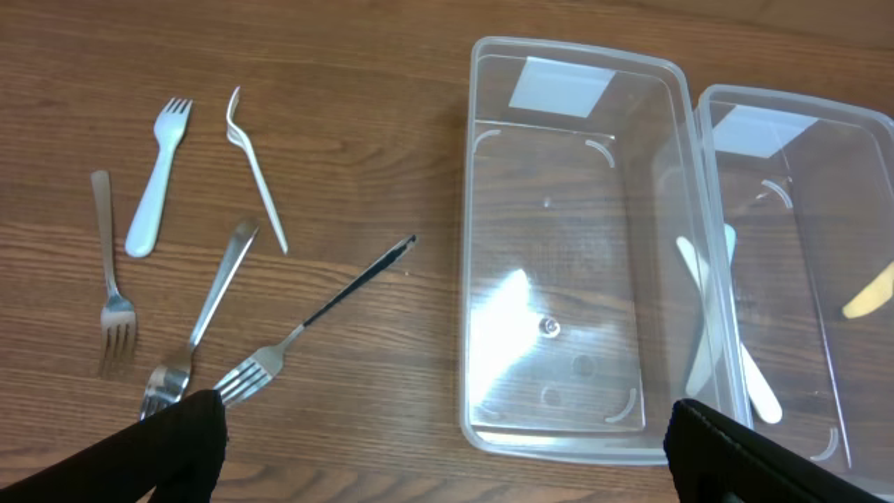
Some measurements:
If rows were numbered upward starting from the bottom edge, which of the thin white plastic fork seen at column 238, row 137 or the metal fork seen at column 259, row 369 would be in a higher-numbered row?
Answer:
the thin white plastic fork
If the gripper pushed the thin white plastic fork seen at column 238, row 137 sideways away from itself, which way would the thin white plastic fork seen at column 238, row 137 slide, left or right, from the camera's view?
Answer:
left
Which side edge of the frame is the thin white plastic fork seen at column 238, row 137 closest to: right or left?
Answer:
left
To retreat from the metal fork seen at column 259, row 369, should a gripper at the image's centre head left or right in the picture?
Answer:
right
